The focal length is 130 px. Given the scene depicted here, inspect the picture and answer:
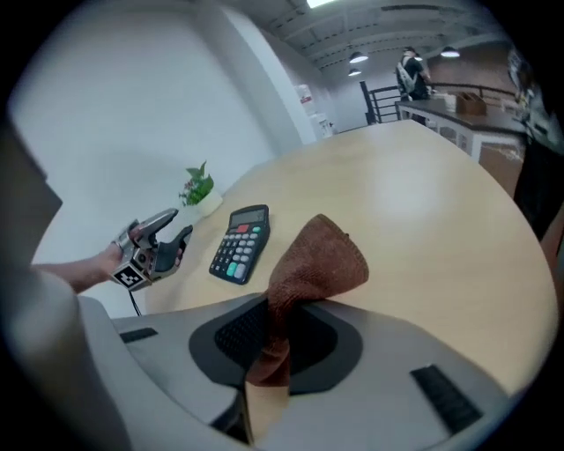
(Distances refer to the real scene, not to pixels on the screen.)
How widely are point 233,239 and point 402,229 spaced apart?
0.279 metres

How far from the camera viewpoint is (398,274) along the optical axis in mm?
108

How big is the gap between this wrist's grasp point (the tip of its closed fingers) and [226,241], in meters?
0.195

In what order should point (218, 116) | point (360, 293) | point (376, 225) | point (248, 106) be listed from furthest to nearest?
point (248, 106)
point (218, 116)
point (376, 225)
point (360, 293)

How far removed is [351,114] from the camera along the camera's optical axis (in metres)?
3.688

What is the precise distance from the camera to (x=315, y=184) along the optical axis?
31.8 cm

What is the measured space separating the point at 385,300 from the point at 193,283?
1.237 feet

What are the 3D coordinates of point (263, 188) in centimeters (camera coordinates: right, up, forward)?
(-6.8, 13.9, 48.8)

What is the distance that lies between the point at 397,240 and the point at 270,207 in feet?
0.941

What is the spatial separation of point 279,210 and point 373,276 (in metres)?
0.239

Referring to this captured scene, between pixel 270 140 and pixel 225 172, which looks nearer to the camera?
pixel 225 172

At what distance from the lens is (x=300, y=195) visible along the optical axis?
31.7 centimetres

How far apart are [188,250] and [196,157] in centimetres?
55.9

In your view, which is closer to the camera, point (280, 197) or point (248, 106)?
point (280, 197)

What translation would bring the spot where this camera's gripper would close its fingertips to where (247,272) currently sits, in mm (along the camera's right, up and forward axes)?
(-46, -22, 93)

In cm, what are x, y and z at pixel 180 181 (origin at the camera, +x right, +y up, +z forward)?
(-53.7, 23.5, 59.1)

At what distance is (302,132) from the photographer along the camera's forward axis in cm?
119.8

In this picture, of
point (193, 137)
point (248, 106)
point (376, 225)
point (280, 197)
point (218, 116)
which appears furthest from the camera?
point (248, 106)

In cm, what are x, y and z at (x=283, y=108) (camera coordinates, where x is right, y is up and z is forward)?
(2.1, 105.6, 98.1)

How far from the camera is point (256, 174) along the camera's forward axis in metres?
0.709

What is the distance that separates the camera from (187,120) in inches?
22.81

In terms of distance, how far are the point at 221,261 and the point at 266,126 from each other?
1.379 metres

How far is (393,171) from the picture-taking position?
212mm

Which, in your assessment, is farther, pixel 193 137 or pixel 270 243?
pixel 193 137

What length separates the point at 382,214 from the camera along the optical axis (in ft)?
0.547

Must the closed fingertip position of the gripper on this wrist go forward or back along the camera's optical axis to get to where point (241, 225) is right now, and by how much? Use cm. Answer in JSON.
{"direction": "forward", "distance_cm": 16.3}

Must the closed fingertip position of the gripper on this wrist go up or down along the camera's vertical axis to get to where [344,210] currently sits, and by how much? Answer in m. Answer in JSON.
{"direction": "up", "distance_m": 0.077}
